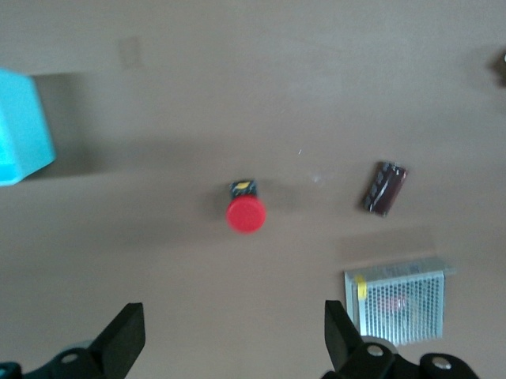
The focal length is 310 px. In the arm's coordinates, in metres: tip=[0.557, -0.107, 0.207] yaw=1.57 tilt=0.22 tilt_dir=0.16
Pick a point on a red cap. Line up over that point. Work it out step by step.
Red cap: at (246, 215)
Spot straight below the gripper: (239, 214)
Gap right in the image ~ 0.007 m
Gap up in the image ~ -0.001 m
Image right, in the arm's axes = (cos(yaw), sin(yaw)) = (cos(1.57), sin(1.57)) = (0.001, 1.000)
Image up, in the arm's axes = (-sin(yaw), cos(yaw)) = (-1.000, 0.001)
Move = gap right * image right + gap up * image up = 0.007 * (0.001, 1.000) + (-0.001) * (-1.000, 0.001) = (0.001, 0.007) m
Target = tip + move = (0.557, -0.107) + (0.001, 0.007) = (0.558, -0.100) m
Length of the move = sqrt(0.001**2 + 0.007**2) = 0.007 m
Lined up already (within 0.02 m)? 0.007 < 0.02, so yes
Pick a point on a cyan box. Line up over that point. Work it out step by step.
Cyan box: at (23, 129)
Spot straight below the gripper: (239, 214)
Gap right in the image ~ -0.207 m
Gap up in the image ~ 0.083 m
Image right, in the arm's axes = (cos(yaw), sin(yaw)) = (cos(1.57), sin(1.57)) = (0.001, 1.000)
Image up, in the arm's axes = (-sin(yaw), cos(yaw)) = (-1.000, 0.001)
Move = gap right * image right + gap up * image up = -0.207 * (0.001, 1.000) + 0.083 * (-1.000, 0.001) = (-0.083, -0.207) m
Target = tip + move = (0.557, -0.107) + (-0.083, -0.207) = (0.474, -0.314) m
Length of the move = sqrt((-0.083)**2 + (-0.207)**2) = 0.223 m
Lined up already (within 0.02 m)? 0.223 >= 0.02, so no
